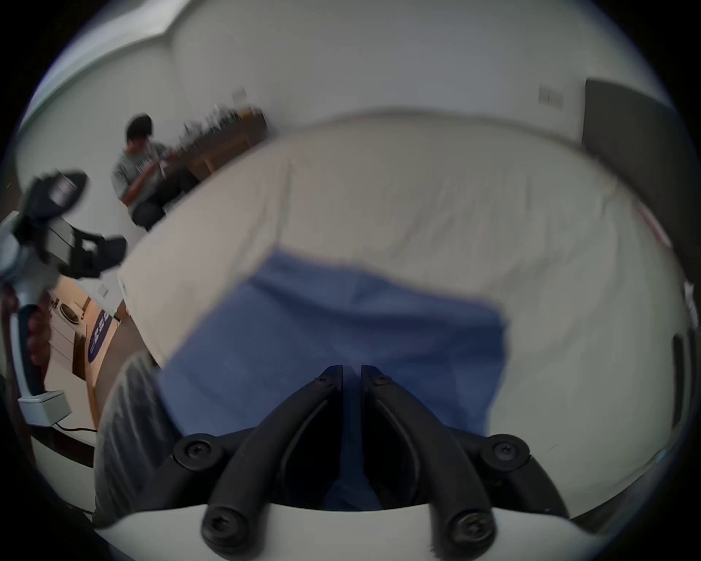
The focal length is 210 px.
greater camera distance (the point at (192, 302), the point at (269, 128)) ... The point at (269, 128).
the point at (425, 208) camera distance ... 21.3 centimeters.
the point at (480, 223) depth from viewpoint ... 18.5 centimeters.
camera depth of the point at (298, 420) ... 6.2 centimeters.
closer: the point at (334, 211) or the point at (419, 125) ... The point at (334, 211).
